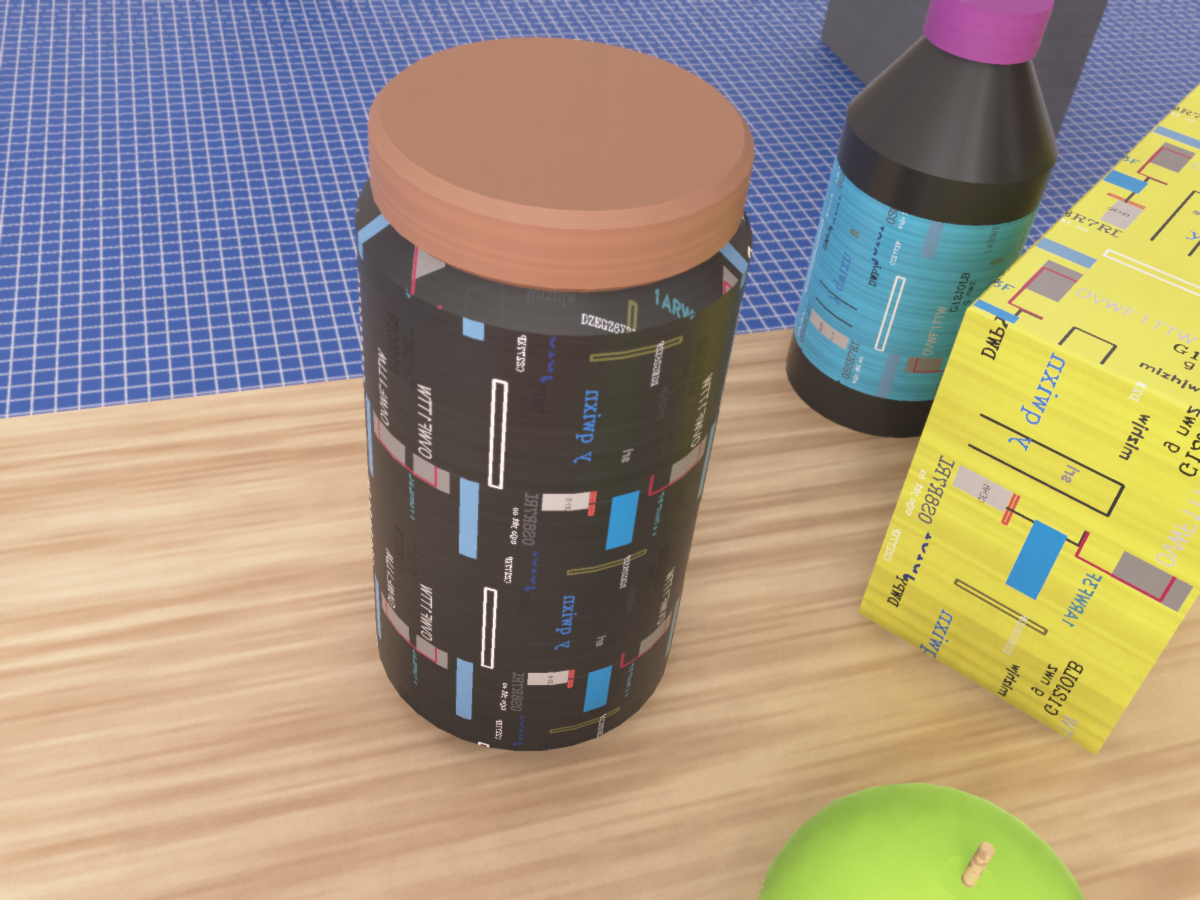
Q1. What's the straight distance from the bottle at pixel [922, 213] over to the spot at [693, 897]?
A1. 184 mm

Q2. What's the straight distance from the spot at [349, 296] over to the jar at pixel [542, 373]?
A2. 1314 mm

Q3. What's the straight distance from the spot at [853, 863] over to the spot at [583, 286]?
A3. 108 mm

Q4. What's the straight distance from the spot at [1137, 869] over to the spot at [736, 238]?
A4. 172 mm

